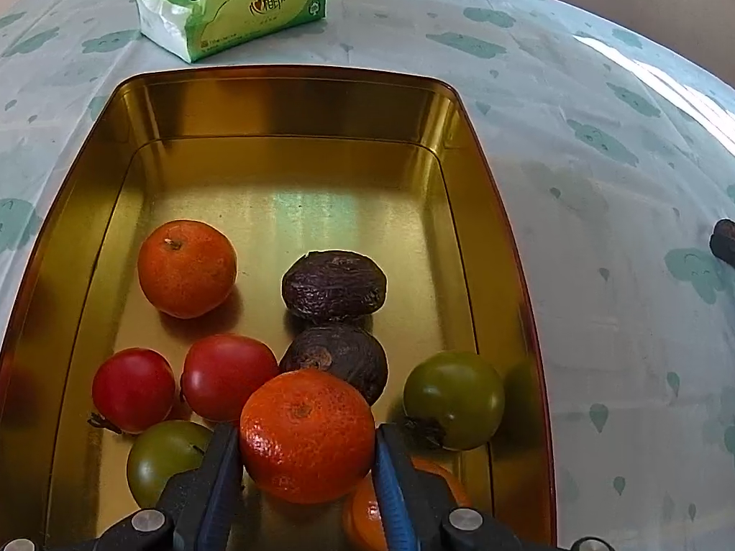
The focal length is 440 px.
Q1. If the arm slides the green fruit at (452,397) to the left in the image, does that move it toward or away from the orange fruit at (304,426)?
A1. Toward

Q2. Suppose the green fruit at (452,397) stays put and the orange fruit at (304,426) is blown away from it. Would the orange fruit at (304,426) drift to the right in the photo?
A2. No

